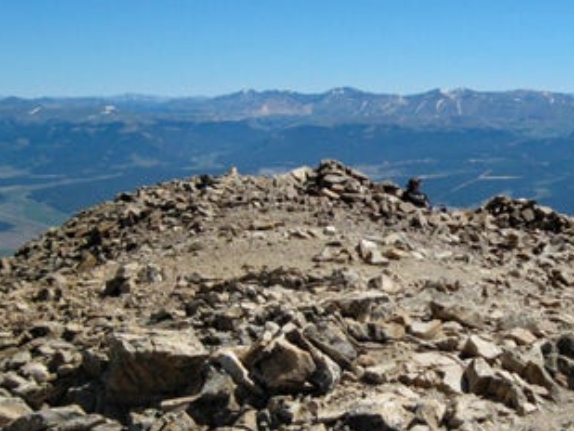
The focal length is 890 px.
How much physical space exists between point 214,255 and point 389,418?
307 inches

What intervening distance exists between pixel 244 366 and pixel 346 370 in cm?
131

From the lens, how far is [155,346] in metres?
11.8

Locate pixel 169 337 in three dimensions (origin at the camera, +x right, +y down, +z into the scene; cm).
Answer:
(-156, 166, 1219)

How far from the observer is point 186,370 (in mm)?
11663

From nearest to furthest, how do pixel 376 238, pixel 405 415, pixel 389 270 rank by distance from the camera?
pixel 405 415
pixel 389 270
pixel 376 238

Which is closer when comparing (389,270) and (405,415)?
(405,415)

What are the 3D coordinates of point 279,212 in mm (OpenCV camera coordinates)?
(-146, -43, 20484)

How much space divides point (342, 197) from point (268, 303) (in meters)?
8.96

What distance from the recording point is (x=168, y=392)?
38.2ft

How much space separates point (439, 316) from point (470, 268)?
4220 millimetres

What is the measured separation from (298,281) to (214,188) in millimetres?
8140

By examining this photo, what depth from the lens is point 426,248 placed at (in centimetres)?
1877

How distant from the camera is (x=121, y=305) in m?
15.0

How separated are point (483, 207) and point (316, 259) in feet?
28.6

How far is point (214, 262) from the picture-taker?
655 inches

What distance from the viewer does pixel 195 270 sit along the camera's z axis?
53.3ft

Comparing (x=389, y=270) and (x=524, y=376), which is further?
(x=389, y=270)

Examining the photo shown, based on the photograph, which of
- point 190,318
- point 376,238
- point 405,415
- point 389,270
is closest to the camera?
point 405,415

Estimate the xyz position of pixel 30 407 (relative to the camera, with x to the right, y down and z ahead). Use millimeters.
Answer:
(-3367, 2563, 12102)

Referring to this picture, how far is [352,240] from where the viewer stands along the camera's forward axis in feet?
58.0

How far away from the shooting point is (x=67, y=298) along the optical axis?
53.2 feet

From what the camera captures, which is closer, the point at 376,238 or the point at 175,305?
the point at 175,305
